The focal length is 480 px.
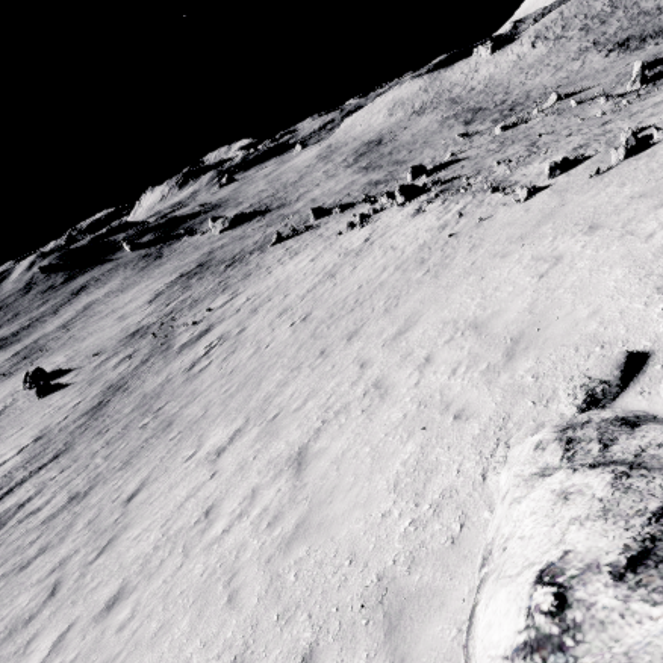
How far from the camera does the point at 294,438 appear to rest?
9.85m

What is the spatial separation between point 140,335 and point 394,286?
25.0 metres

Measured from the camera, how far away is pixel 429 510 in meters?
5.79

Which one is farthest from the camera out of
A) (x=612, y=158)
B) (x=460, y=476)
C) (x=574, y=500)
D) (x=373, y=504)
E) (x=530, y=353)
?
(x=612, y=158)

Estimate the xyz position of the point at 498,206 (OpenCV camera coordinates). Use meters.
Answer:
(5.55, -4.09, 16.83)

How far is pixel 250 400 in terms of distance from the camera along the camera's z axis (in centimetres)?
1344

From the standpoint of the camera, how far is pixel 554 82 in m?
64.3

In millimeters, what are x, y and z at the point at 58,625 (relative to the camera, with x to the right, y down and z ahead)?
(-5179, 5587, 8539)

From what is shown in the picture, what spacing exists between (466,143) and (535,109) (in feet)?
21.9

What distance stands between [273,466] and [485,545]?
5.50 meters

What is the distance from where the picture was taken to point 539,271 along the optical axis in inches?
380

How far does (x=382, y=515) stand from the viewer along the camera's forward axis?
6293 millimetres

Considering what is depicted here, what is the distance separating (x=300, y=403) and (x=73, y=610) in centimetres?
616

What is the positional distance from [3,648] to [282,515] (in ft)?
21.8

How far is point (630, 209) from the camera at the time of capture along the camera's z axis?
963 centimetres

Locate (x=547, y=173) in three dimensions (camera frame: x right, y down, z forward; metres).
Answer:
(6.61, -4.80, 15.70)

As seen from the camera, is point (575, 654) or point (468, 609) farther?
point (468, 609)

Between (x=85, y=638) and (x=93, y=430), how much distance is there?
41.1 ft

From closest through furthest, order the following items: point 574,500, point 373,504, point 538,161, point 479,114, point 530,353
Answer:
point 574,500 < point 373,504 < point 530,353 < point 538,161 < point 479,114

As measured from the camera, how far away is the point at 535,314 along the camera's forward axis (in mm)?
8296

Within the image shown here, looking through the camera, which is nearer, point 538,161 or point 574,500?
point 574,500

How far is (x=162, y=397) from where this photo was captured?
60.6ft

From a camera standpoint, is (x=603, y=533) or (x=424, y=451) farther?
(x=424, y=451)
